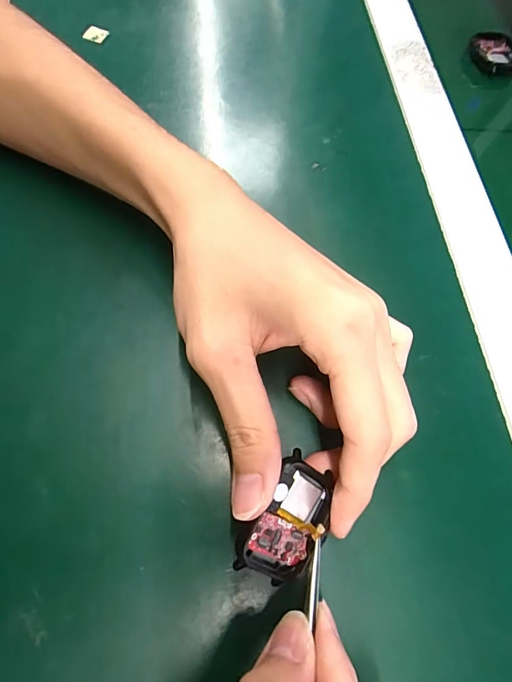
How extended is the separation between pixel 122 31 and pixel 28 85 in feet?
0.496

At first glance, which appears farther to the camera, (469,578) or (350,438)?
(469,578)

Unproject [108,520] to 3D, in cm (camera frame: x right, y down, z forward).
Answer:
(-6.5, 7.9, 17.6)

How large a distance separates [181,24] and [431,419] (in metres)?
0.346

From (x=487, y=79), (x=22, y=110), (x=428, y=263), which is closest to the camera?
(x=22, y=110)

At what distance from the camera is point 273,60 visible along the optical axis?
29.2cm

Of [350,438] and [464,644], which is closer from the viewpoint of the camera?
[350,438]

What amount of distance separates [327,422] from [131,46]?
312 millimetres

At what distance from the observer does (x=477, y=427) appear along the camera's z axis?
0.661ft

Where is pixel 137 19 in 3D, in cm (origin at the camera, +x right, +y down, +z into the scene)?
(-9.5, -25.9, 30.1)

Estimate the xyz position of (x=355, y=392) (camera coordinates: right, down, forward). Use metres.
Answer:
(0.037, 0.019, 0.143)

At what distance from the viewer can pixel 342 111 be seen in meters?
0.276

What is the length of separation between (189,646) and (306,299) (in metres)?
0.148

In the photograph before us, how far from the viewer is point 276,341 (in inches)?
6.13

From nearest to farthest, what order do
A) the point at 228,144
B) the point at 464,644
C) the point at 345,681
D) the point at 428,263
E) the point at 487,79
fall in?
1. the point at 345,681
2. the point at 464,644
3. the point at 428,263
4. the point at 228,144
5. the point at 487,79

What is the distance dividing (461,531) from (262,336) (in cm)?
13.2

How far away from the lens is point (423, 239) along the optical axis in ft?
0.801

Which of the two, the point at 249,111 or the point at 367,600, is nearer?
the point at 367,600

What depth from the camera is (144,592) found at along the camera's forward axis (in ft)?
0.554

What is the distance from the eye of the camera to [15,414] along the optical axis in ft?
0.617

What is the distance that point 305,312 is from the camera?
0.143 meters

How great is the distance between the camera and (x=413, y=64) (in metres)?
0.301

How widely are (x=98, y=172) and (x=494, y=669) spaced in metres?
0.289
